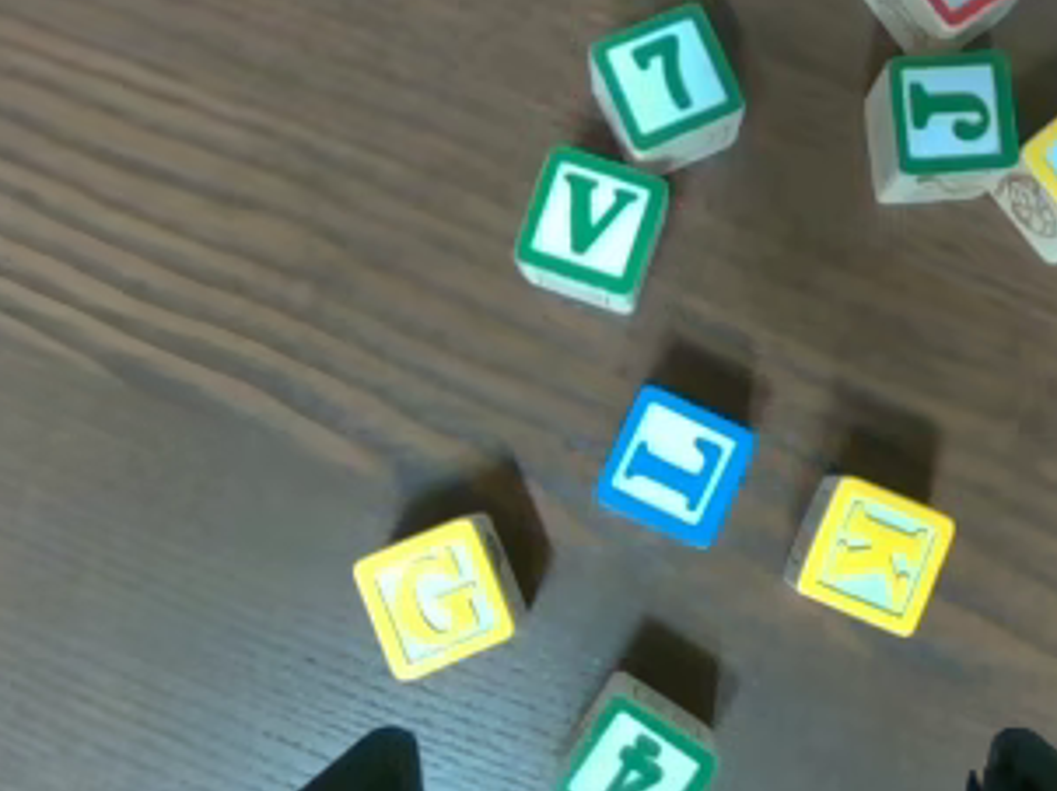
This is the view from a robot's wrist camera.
Q: Can the hand, opened 5cm, get around the yellow cube @ (873, 544)?
1) Yes
2) No
A: 1
Q: Guess how far the yellow cube @ (873, 544) is from the lens.
1) 27cm
2) 16cm
3) 78cm
4) 46cm
A: 1
